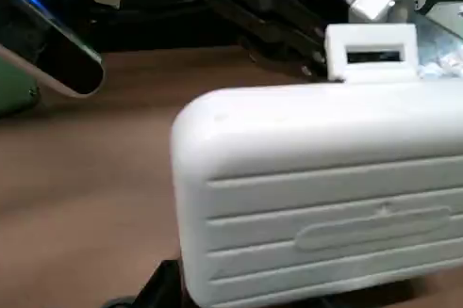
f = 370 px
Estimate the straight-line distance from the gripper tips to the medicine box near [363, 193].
Something like 8.5 cm.

